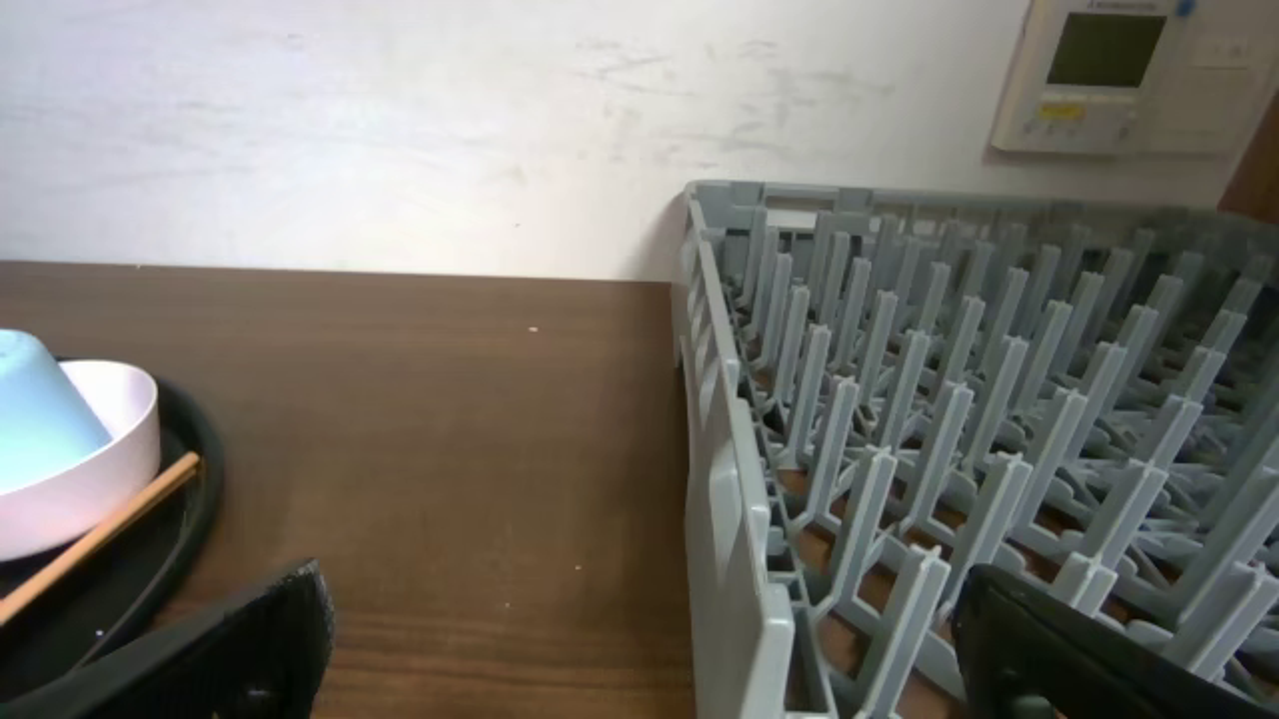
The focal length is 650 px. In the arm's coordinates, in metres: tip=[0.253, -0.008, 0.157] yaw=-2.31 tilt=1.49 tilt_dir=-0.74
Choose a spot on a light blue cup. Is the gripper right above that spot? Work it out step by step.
Light blue cup: pixel (54, 432)
Going straight down, the gripper lands: below the picture
Offset right in the picture ≈ -0.272 m
Offset up in the picture ≈ 0.180 m
Picture right, in the arm's axes = (cos(yaw), sin(yaw)) = (cos(-2.31), sin(-2.31)) = (-0.674, -0.739)
Picture up, in the arm's axes = (-sin(yaw), cos(yaw)) = (0.739, -0.674)
Move = offset right × picture right + offset up × picture up = -0.272 × (-0.674, -0.739) + 0.180 × (0.739, -0.674) = (0.316, 0.080) m
Target = tip + move = (0.253, -0.008) + (0.316, 0.080) = (0.569, 0.072) m
Distance to move = √(0.316² + 0.080²) = 0.326 m
Lined up (within 0.02 m)? 0.326 ≥ 0.02, so no
